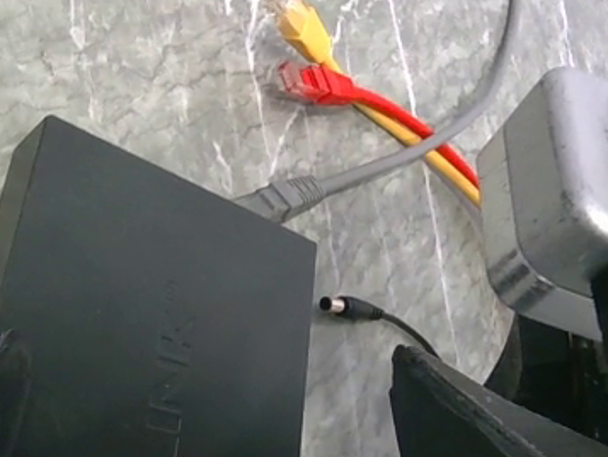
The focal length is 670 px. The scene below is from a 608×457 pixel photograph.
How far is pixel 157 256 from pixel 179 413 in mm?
43

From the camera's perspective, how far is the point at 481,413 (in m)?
0.10

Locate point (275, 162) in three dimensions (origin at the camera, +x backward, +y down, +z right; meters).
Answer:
(-0.264, -0.025, -0.012)

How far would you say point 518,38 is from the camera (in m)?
0.46

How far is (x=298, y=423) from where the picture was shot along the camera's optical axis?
201 mm

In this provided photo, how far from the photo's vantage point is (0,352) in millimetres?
128

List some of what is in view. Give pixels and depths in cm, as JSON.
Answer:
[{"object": "matt switch", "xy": [142, 428], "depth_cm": 16.4}]

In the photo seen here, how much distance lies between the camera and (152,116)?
0.23 metres

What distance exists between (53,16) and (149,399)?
12.7 cm

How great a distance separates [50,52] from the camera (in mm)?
207

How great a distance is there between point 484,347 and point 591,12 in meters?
0.37

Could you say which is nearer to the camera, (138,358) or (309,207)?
(138,358)

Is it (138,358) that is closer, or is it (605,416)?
(605,416)

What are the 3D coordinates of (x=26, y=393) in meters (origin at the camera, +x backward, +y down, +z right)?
(-0.142, 0.037, -0.062)

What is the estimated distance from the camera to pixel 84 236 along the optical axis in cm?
16.8

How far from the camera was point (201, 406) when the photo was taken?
17.8 centimetres

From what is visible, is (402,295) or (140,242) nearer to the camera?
(140,242)

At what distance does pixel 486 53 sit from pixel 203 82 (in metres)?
0.23
